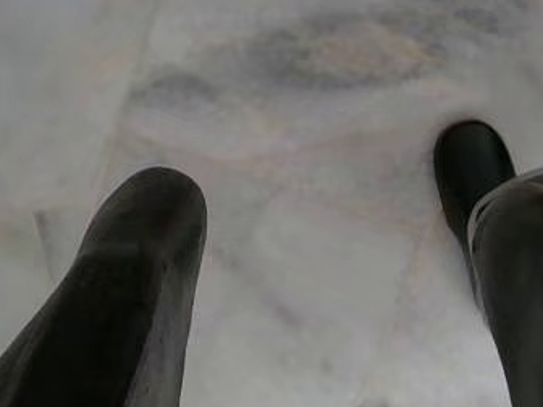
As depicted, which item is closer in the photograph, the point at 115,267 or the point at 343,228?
the point at 115,267

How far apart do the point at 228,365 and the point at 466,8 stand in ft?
1.36

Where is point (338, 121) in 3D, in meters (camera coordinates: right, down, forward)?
(0.064, -0.077, 0.618)

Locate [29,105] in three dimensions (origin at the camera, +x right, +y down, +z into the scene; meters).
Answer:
(-0.238, -0.096, 0.652)

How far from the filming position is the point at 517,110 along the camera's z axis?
0.60m

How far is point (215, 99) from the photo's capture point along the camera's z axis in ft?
2.06

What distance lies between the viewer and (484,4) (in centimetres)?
58.7

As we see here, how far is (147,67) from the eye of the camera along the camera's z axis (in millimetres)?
630

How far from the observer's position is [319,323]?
0.65m

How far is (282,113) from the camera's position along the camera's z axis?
0.62 metres

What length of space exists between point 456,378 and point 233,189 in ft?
0.95

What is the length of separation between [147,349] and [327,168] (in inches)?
22.31

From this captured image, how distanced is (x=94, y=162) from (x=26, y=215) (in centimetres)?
9.2

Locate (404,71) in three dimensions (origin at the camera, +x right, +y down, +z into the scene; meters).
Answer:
(0.124, -0.122, 0.604)

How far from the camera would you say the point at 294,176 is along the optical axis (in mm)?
631

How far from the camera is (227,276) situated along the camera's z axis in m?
0.65

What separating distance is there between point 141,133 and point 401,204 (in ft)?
0.85

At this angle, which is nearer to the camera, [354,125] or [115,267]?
[115,267]

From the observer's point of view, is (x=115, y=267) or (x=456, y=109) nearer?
(x=115, y=267)

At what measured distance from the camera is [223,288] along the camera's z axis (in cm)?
65.6

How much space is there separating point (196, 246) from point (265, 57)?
537mm
